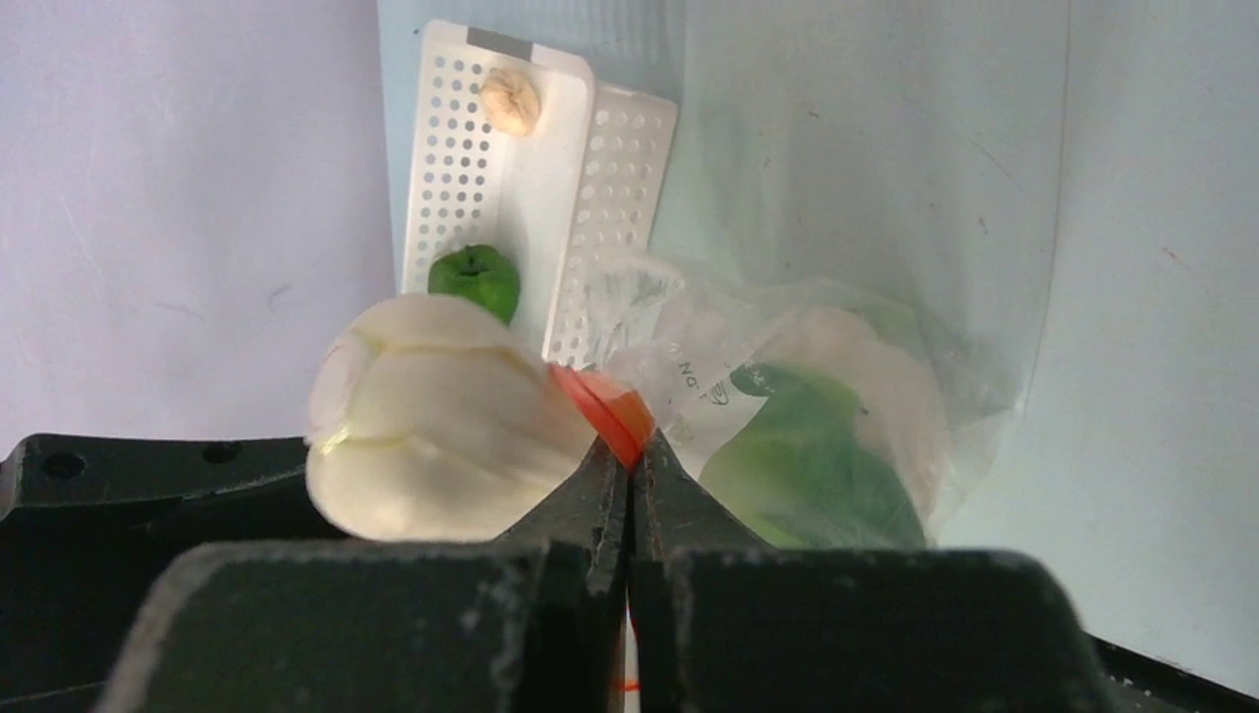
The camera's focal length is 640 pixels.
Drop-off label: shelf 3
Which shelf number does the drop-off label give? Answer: The label gives shelf 3.
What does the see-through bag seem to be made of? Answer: Thin clear plastic
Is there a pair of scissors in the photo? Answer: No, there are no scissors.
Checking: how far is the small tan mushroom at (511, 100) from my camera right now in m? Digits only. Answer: 0.491
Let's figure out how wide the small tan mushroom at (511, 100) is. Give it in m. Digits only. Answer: 0.047
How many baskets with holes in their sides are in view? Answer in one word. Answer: One
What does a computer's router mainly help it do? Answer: Connect to other networks
